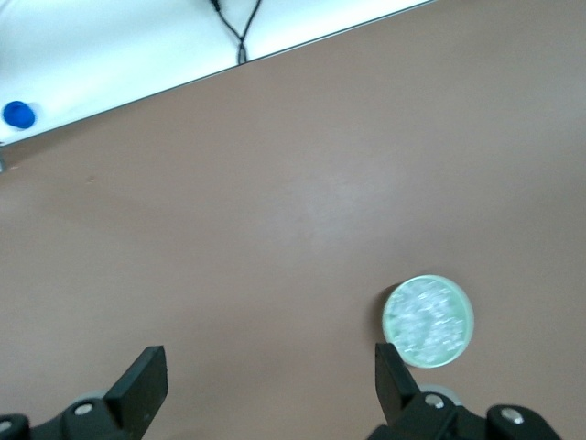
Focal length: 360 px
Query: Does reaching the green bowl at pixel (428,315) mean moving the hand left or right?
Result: right
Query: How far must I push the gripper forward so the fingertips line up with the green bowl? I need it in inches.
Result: approx. 14.1 inches
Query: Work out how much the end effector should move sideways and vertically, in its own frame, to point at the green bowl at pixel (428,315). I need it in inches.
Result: right by 8.5 inches, then down by 5.0 inches
